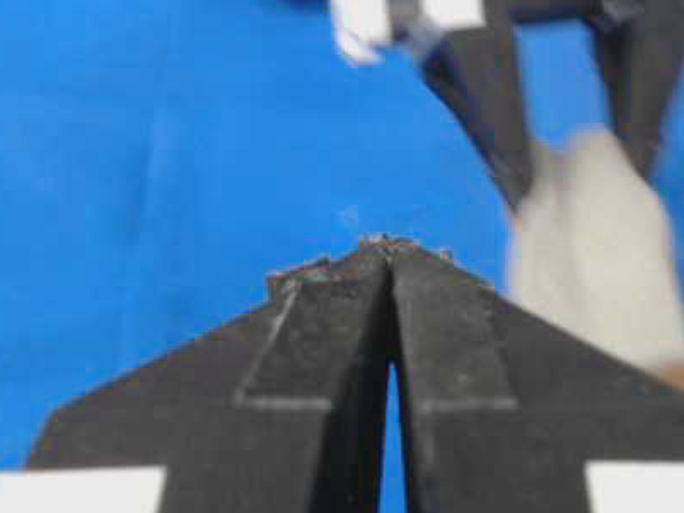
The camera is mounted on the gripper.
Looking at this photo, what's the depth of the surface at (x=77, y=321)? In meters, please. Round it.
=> 0.51 m
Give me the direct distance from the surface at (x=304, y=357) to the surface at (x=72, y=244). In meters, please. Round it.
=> 0.46 m
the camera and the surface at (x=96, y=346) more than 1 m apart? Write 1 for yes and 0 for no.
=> 0
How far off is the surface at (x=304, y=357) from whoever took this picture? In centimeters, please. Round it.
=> 10 cm
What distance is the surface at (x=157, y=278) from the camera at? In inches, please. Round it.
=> 21 in
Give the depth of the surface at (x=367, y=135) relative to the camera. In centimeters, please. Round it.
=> 61 cm
